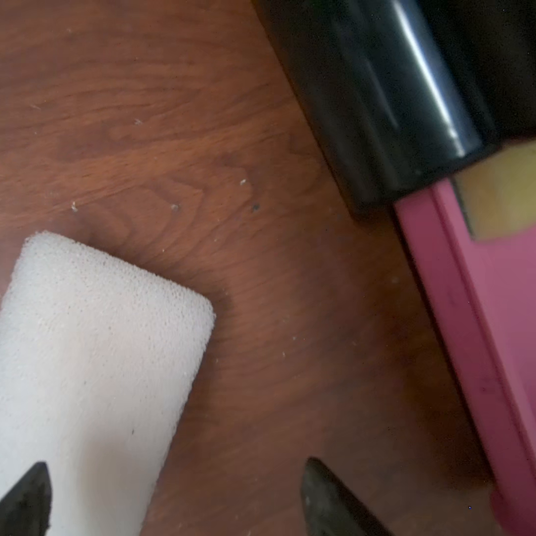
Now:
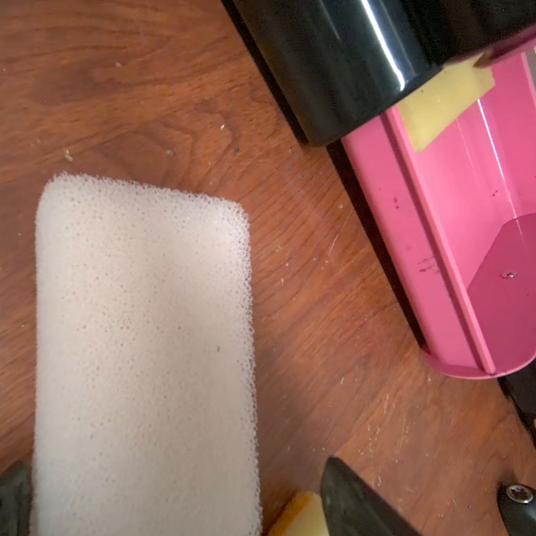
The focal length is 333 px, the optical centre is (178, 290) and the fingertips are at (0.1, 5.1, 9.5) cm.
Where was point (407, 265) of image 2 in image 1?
[465, 377]
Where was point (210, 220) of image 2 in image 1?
[170, 308]
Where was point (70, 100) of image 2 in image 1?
[86, 157]
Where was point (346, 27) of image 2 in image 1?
[391, 92]
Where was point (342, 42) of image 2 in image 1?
[385, 107]
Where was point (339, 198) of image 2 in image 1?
[394, 270]
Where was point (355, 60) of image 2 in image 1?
[395, 127]
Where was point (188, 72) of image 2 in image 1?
[213, 124]
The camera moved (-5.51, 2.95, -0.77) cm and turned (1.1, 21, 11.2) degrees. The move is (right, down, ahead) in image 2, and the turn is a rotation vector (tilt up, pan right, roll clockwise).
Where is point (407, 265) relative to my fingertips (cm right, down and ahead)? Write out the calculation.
In image 1: (465, 377)
Lens distortion: small
Corrected for the turn = (465, 377) rotated by (-1.1, -21, -11.2) degrees = (308, 330)
Disparity in x = 308 - 407 = -99 px
Pixels from centre = 308 - 178 = 130 px
Depth = (focal length * move right - pixels from centre * move ahead) / disparity = (333 * (-5.51) - 130 * (-0.77)) / (-99) = (-1834.83 - (-100.1)) / (-99) = -1734.73 / (-99) = 17.5 cm
Right of the camera = (x - centre x) * depth / focal length = (407 - 178) * 17.5 / 333 = 12.0 cm
Down from the camera = (y - centre y) * depth / focal length = (265 - 290) * 17.5 / 333 = -1.3 cm
From the fingertips = (right, down, depth) - fingertips = (12.0, -1.3, 17.5) - (0.1, 5.1, 9.5) = (11.9, -6.4, 8.0) cm
Between the fingers? no
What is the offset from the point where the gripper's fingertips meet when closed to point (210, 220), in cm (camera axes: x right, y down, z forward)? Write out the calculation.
In image 1: (170, 308)
Lens distortion: small
Corrected for the turn = (170, 308) rotated by (-1.1, -21, -11.2) degrees = (46, 330)
Disparity in x = 46 - 210 = -164 px
Pixels from centre = 46 - 178 = -132 px
Depth = (focal length * move right - pixels from centre * move ahead) / disparity = (333 * (-5.51) - (-132) * (-0.77)) / (-164) = (-1834.83 - 101.64) / (-164) = -1936.47 / (-164) = 11.8 cm
Right of the camera ≈ 1.1 cm
Down from the camera ≈ -2.3 cm
From the fingertips = (right, down, depth) - fingertips = (1.1, -2.3, 11.8) - (0.1, 5.1, 9.5) = (1.0, -7.4, 2.3) cm
Between the fingers? no
